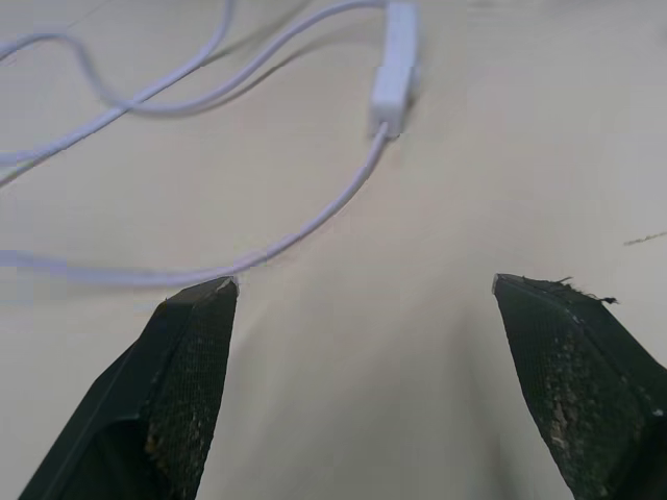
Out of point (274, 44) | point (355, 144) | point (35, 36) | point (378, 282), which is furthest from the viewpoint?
point (35, 36)

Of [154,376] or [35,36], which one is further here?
[35,36]

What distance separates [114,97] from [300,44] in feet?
0.357

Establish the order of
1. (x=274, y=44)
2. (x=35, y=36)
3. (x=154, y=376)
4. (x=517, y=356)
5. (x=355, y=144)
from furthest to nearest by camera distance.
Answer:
(x=35, y=36) > (x=274, y=44) > (x=355, y=144) > (x=517, y=356) > (x=154, y=376)

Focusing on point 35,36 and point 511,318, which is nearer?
point 511,318

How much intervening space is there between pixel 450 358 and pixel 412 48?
150 mm

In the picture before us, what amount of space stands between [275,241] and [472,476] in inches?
4.17

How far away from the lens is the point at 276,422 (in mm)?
115

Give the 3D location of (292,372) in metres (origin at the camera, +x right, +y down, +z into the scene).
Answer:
(-0.013, 0.038, 0.131)

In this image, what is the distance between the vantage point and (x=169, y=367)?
6.3cm

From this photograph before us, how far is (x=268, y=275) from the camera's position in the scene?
15.7 centimetres

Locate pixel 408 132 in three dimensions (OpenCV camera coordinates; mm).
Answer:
(33, -53, 183)

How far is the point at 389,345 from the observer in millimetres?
133

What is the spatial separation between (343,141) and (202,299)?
125mm

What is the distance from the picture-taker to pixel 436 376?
0.399 ft

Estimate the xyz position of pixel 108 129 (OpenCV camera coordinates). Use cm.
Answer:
(-11.9, -6.5, 21.5)

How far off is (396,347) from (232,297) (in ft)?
0.193

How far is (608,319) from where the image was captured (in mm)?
69

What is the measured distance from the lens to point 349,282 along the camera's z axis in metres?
0.150

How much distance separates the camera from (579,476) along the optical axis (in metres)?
0.069

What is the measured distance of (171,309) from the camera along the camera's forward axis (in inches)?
2.99

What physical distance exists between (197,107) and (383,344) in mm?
159

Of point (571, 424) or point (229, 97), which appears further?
point (229, 97)
